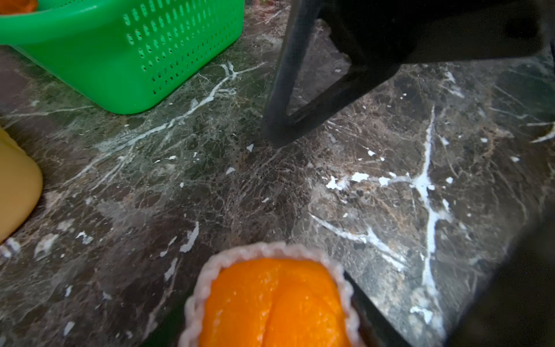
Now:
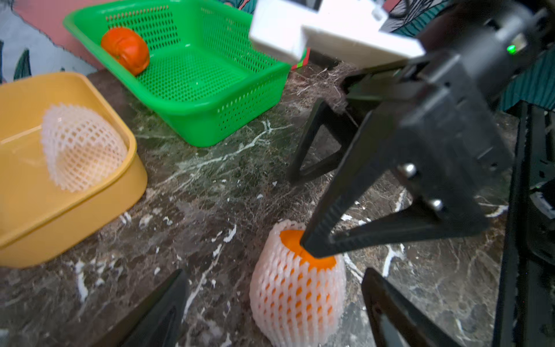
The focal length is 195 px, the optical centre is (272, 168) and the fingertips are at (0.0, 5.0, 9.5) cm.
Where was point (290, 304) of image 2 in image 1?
out of view
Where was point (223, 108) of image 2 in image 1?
[137, 34]
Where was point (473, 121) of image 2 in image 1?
out of view
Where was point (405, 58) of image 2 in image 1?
out of view
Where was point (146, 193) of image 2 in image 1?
[44, 201]
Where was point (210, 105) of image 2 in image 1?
[101, 9]
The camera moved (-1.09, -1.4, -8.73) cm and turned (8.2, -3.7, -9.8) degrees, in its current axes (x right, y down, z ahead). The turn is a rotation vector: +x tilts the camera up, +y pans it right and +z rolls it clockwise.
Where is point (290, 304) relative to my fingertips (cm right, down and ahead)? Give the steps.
Match in image 1: out of view, so can't triangulate
Depth by eye ≈ 12.9 cm
Right of the camera ≈ 1.2 cm
Down from the camera ≈ 8.4 cm
Offset = (right, down, depth) − fingertips = (1.2, 8.4, 12.9) − (0.0, 5.0, 9.5) = (1.2, 3.4, 3.4) cm
Between the fingers? no
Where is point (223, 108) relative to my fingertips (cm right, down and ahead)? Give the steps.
Match in image 1: (137, 34)
Lens distortion: small
Without the rotation = (137, 34) rotated by (-8.2, 3.7, 9.8) degrees = (184, 58)
Disparity in y = 58 − 108 = -50 px
Pixels from centre = 58 − 168 = -110 px
Depth = (focal length × move down − pixels from centre × move ahead) ÷ disparity = (195 × (-1.4) − (-110) × (-8.73)) ÷ (-50) = (-273 − 960.3) ÷ (-50) = -1233.3 ÷ (-50) = 24.7 cm
Right of the camera ≈ -6.2 cm
Down from the camera ≈ -7.1 cm
Offset = (right, down, depth) − fingertips = (-6.2, -7.1, 24.7) − (0.0, 5.0, 9.5) = (-6.2, -12.1, 15.2) cm
Between the fingers? no
